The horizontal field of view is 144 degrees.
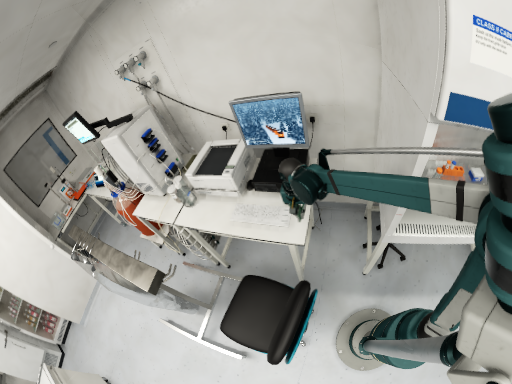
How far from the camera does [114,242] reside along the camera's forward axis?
2.766m

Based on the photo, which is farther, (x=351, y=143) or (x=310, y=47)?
(x=351, y=143)

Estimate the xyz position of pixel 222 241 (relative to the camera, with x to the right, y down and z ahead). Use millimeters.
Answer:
(-386, 570, 2281)

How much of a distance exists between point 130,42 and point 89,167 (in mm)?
2469

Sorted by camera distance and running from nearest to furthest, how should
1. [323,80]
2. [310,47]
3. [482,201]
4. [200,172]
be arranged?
[482,201] → [310,47] → [323,80] → [200,172]

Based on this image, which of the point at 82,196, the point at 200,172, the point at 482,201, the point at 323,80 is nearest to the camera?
the point at 482,201

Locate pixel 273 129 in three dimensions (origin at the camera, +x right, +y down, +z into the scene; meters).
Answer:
(0.102, -0.365, 1.152)

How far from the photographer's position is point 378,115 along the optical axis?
47.43 inches

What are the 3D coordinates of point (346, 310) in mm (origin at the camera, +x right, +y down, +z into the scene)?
(787, 1030, 1446)

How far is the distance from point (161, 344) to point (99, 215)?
2866 millimetres

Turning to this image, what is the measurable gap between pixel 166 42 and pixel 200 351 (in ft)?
8.859

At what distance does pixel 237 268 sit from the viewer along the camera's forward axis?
6.604 feet

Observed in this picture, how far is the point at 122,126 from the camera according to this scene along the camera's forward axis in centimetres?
123.4

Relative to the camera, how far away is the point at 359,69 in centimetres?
101.0

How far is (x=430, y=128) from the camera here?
0.461 m

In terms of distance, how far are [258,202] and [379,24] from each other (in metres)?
1.375

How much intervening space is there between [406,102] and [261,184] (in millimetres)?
958

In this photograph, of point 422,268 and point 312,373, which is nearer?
point 312,373

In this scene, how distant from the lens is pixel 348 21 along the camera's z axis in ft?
2.606

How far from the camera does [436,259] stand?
4.558ft

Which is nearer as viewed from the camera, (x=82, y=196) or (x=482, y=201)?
(x=482, y=201)

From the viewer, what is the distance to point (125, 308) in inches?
76.44

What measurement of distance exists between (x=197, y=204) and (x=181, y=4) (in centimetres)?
148.4
